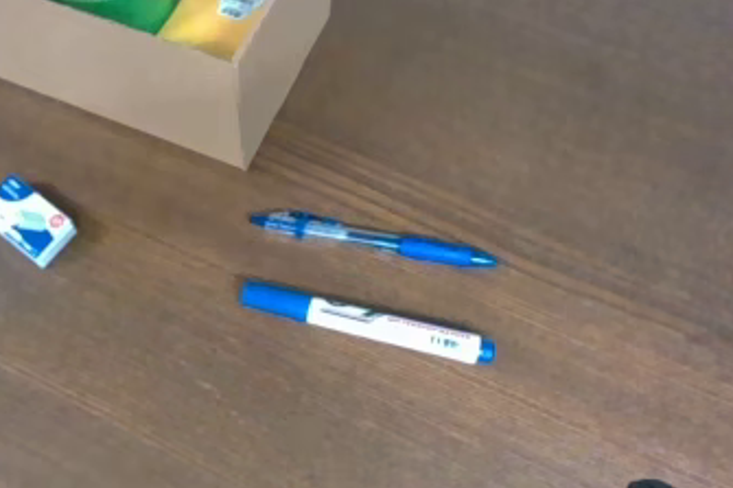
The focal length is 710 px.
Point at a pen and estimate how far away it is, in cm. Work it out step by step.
Position in the image: (283, 303)
Opposite edges: (241, 292), (494, 354)
Size in pixels = √((494 − 241)² + (354 − 292)²) = 260 px
Actual size ≈ 14.0 cm
Depth = focal length × actual size / size in pixels = 710 × 14.0 / 260 = 38.2 cm
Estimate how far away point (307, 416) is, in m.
0.377
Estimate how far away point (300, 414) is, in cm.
37.7
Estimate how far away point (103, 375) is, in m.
0.387
